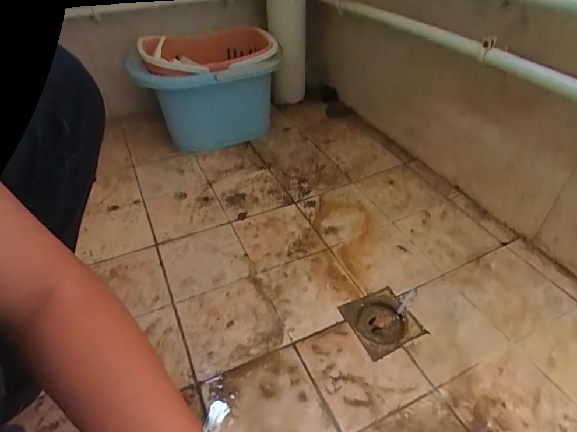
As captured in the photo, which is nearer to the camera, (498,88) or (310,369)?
(310,369)

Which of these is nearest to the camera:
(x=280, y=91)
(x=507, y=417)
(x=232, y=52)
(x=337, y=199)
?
(x=507, y=417)

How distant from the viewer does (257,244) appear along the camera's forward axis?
0.724 m

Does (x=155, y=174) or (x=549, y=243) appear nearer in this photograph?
(x=549, y=243)

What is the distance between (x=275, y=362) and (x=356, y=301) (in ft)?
0.574

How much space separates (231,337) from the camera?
58.1 cm

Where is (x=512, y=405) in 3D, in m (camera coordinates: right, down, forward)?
(0.301, 0.255, 0.507)

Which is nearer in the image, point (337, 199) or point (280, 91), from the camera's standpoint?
point (337, 199)

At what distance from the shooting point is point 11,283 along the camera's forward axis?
263mm

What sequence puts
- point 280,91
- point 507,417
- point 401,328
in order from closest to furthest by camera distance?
point 507,417 < point 401,328 < point 280,91

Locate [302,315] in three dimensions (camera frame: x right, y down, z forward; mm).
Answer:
(22, 163, 616)

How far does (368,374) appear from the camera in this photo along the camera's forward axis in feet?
1.779

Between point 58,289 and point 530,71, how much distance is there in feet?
2.142

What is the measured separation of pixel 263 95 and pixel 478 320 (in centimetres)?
62.7

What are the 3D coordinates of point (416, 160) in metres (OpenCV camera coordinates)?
(0.292, -0.127, 0.862)

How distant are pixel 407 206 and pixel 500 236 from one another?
183 millimetres

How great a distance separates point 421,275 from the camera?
26.32 inches

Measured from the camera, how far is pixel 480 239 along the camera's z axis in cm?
72.2

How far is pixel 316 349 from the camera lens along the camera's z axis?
57.2 centimetres

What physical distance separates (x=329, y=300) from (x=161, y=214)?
0.392 m

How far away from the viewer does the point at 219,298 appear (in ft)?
2.088

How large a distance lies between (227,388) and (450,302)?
38.2 centimetres

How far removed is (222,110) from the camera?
34.04 inches
